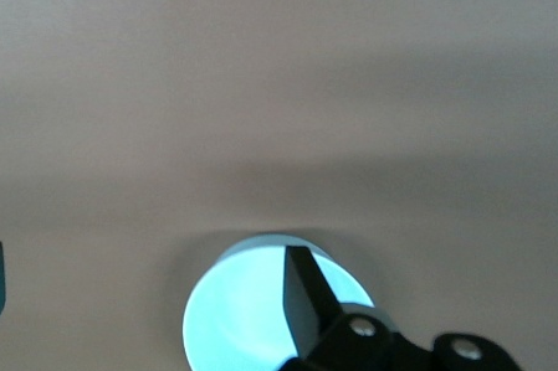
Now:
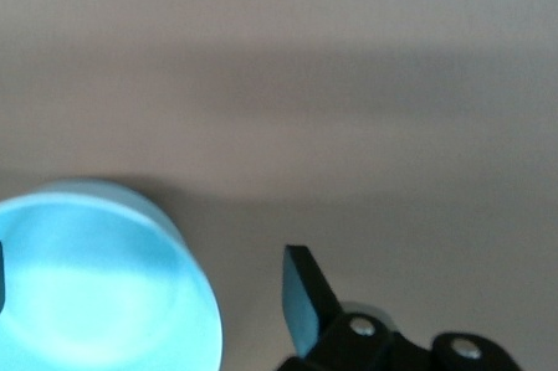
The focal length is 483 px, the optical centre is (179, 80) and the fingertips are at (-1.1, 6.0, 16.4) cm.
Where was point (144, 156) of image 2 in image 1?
[313, 214]
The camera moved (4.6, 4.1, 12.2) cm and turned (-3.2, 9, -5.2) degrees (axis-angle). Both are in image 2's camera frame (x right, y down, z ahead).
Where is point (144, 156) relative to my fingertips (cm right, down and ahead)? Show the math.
Same point in image 1: (313, 214)
Lens distortion: small
With the camera's turn undone = (313, 214) rotated by (3.2, -9, 5.2) degrees = (222, 190)
Disparity in x = 222 - 144 = 78 px
Pixels from centre = 222 - 179 = 43 px
Depth = (focal length * move right - pixels from centre * move ahead) / disparity = (483 * 4.6 - 43 * 12.2) / 78 = (2221.8 - 524.6) / 78 = 1697.2 / 78 = 21.8 cm
Right of the camera = (x - centre x) * depth / focal length = (144 - 179) * 21.8 / 483 = -1.6 cm
Down from the camera = (y - centre y) * depth / focal length = (156 - 80) * 21.8 / 483 = 3.4 cm
From the fingertips = (right, down, depth) - fingertips = (-1.6, 3.4, 21.8) - (-1.1, 6.0, 16.4) = (-0.5, -2.6, 5.4) cm
Between the fingers? no
